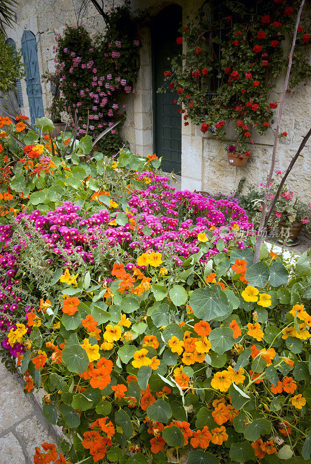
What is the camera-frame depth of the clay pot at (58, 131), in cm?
551.2
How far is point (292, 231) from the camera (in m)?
3.430
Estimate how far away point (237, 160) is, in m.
3.789
